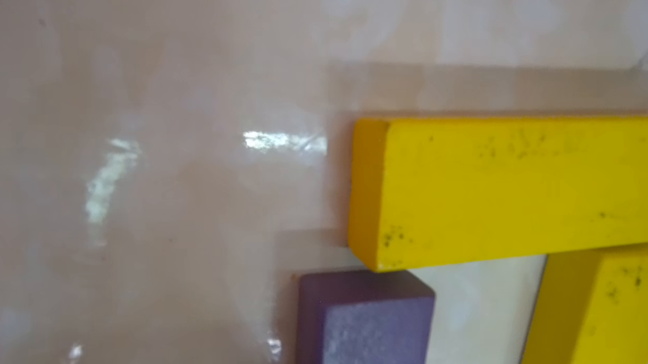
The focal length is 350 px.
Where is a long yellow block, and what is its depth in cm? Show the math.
Pixel: (465, 189)
Opposite edges: (533, 118), (535, 254)
Size in the image = sqrt((535 - 533)^2 + (254 - 118)^2) = 136 px
Actual size: about 2.9 cm
Depth = focal length * actual size / size in the image = 350 * 2.9 / 136 = 7.5 cm
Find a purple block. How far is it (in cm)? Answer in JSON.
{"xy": [364, 321], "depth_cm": 7.7}
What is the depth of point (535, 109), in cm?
8.9
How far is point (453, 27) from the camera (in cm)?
7.9
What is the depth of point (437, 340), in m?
0.10
